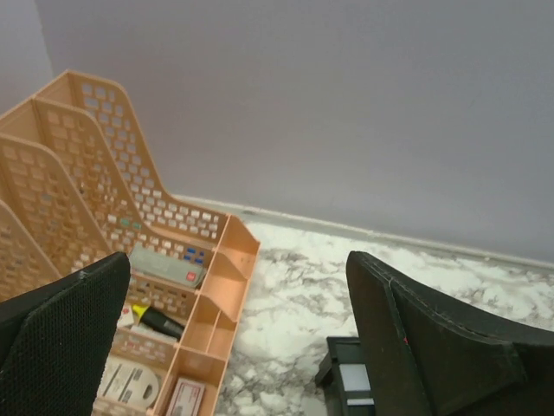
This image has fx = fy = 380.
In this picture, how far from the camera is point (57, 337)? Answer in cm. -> It's roughly 9.0cm from the lens.
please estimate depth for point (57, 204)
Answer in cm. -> Looks like 45.5cm.
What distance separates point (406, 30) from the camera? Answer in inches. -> 20.8in or so.
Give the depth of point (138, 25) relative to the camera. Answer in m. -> It's roughly 0.539m from the lens.
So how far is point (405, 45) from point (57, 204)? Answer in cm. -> Around 51.7cm, point to point.
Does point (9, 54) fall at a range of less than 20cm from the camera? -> No.
